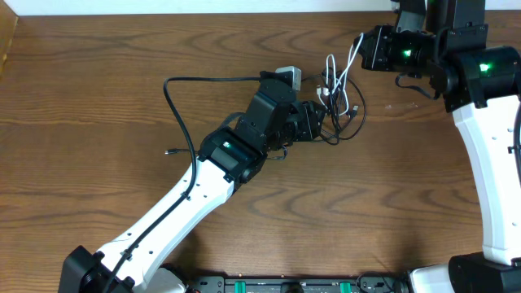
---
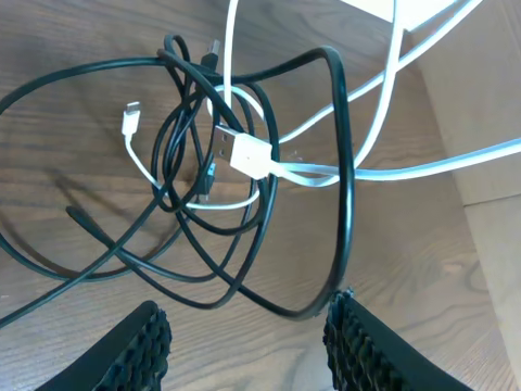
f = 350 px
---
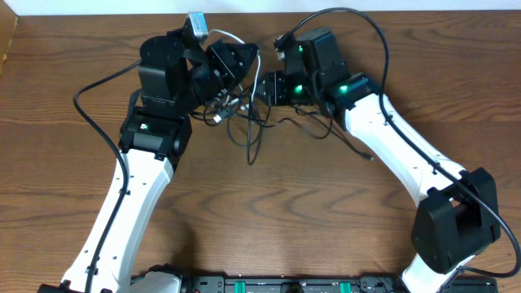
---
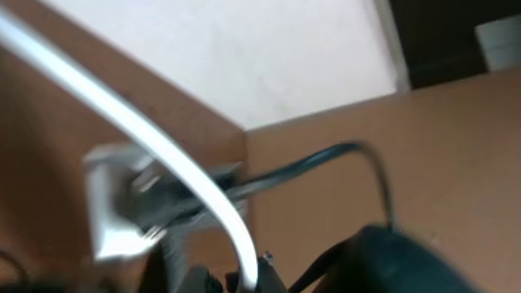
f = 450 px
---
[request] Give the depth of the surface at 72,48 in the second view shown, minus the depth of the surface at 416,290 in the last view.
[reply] 6.0 inches
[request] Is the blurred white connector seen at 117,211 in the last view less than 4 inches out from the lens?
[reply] no
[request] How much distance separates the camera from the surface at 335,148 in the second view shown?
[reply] about 20.8 inches
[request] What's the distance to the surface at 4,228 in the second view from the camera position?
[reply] about 9.8 inches
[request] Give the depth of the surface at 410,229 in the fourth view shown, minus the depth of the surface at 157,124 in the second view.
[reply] 21.4 inches
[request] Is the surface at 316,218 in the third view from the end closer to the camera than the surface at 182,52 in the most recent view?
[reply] yes
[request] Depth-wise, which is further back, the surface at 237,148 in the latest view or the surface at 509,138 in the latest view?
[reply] the surface at 237,148 in the latest view
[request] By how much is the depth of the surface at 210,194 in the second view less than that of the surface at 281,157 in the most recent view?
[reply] 25.8 inches
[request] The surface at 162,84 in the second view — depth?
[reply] about 14.3 inches
